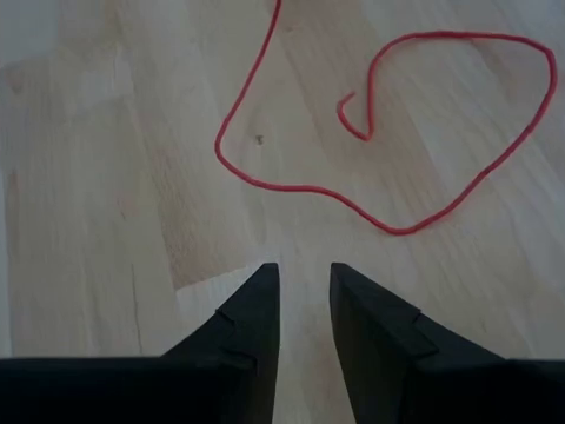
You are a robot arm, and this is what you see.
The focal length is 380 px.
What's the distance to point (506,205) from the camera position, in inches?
6.4 inches
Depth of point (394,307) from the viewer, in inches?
3.0 inches
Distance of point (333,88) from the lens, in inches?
7.6 inches
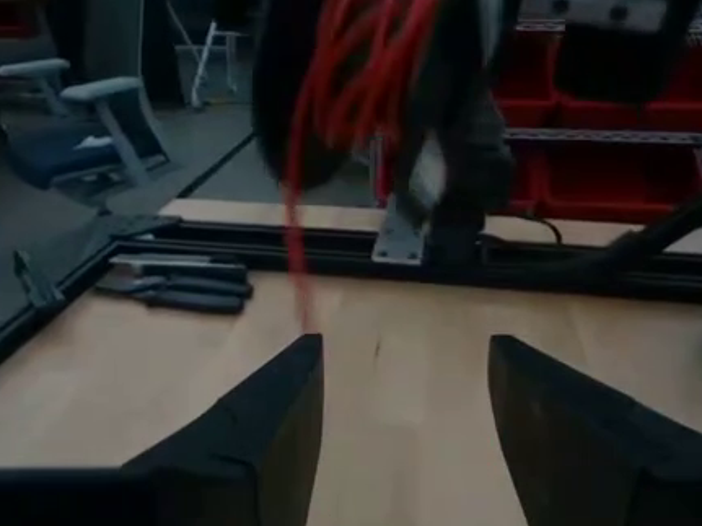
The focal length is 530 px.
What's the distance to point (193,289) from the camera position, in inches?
20.3 inches
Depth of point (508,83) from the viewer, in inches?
70.2 inches
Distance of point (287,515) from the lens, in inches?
3.2 inches
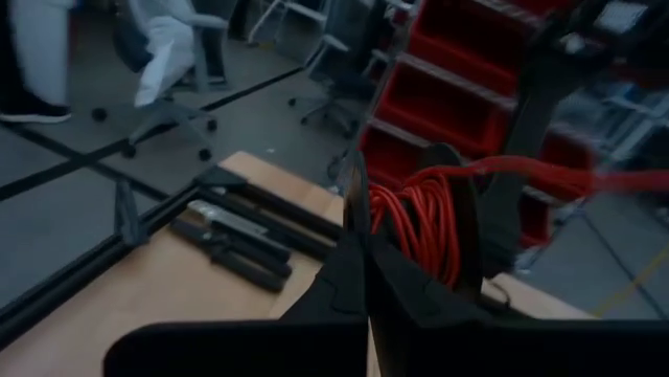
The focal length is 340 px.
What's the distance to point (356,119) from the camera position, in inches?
118.3 inches
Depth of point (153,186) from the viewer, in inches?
62.9 inches
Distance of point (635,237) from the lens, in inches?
128.3 inches
